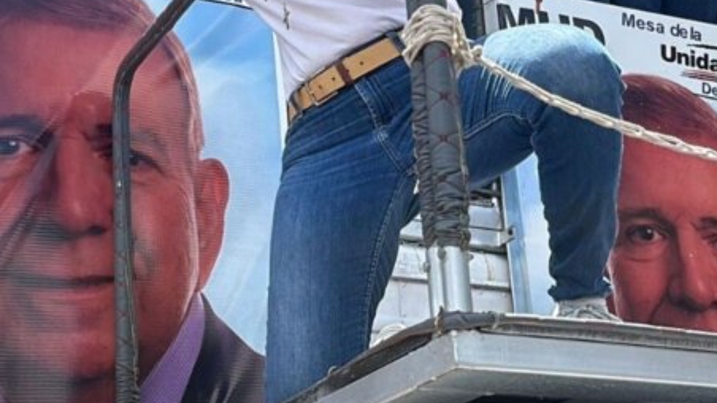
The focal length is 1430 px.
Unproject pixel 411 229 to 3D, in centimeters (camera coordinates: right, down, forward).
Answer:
(15, 8, 405)

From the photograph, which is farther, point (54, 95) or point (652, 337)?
point (54, 95)

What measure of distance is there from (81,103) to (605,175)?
5.49 feet

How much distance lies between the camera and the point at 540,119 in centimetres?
251

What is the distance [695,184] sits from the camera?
4.62 meters

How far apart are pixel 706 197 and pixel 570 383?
2696 millimetres

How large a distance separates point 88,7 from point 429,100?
1.88m

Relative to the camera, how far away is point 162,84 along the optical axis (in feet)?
12.7

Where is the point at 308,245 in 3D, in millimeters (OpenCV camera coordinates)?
(-96, 83, 2750)

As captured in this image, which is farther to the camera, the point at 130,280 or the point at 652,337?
the point at 130,280

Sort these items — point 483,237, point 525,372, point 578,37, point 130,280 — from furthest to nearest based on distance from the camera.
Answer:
point 483,237 > point 130,280 > point 578,37 > point 525,372

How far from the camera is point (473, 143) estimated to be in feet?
8.39

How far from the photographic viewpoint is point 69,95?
3.73 meters

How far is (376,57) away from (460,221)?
0.63 m

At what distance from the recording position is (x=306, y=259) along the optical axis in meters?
2.75

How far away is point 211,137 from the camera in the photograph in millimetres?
3899

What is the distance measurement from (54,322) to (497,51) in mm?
1495

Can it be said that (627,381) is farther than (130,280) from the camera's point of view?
No

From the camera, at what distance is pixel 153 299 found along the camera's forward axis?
12.1 ft

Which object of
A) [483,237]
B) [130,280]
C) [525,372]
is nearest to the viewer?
[525,372]

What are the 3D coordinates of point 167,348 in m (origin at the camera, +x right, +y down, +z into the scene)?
(-0.48, 0.37, 3.64)

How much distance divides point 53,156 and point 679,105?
2.15 metres

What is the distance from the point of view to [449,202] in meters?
2.17
